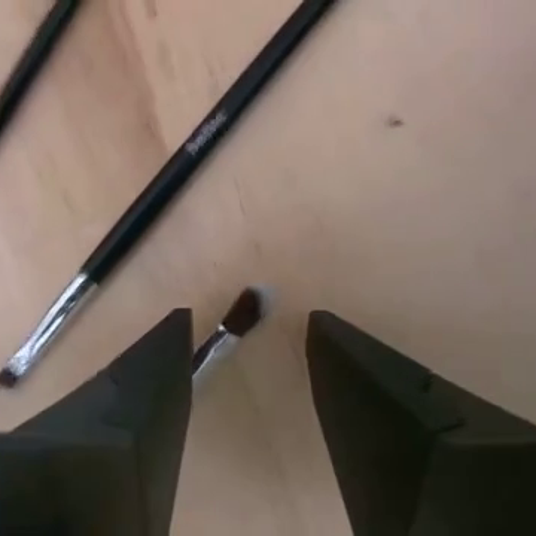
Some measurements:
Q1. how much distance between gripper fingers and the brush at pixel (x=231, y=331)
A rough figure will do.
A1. My estimate: 0.01 m.

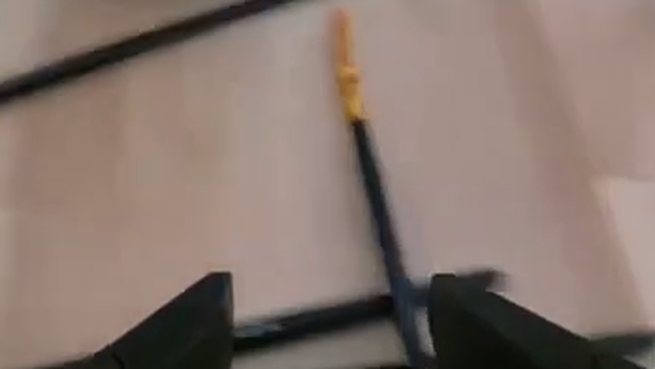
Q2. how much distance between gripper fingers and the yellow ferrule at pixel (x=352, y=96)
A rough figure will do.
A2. My estimate: 0.07 m.

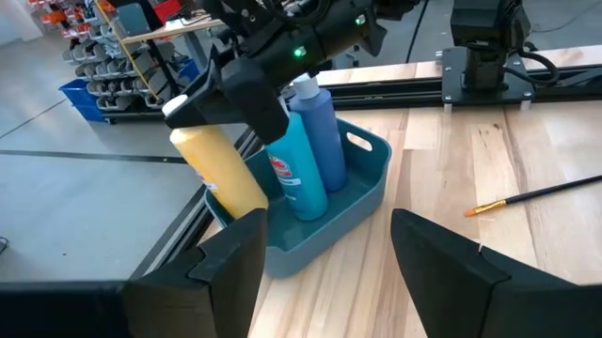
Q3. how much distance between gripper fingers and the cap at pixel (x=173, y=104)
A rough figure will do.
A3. My estimate: 0.24 m.

